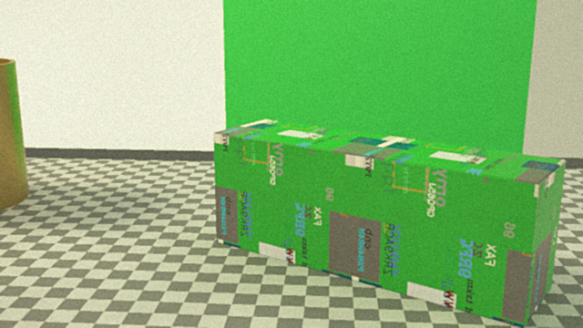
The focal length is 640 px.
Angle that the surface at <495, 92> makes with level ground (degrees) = 90
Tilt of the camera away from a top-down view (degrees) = 75
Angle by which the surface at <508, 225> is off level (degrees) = 90
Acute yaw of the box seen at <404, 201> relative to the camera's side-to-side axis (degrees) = 35
